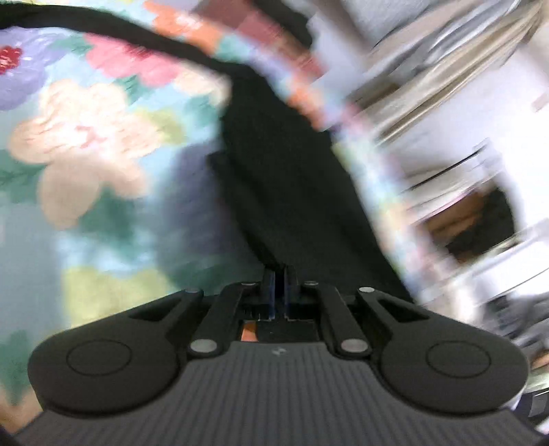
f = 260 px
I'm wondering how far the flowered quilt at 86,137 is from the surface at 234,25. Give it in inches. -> 22.9
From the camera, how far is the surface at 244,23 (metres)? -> 0.526
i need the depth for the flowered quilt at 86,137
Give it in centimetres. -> 16.5
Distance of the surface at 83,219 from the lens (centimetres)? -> 14.5
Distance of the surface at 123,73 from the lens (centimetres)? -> 22.1
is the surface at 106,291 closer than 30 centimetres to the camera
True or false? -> true
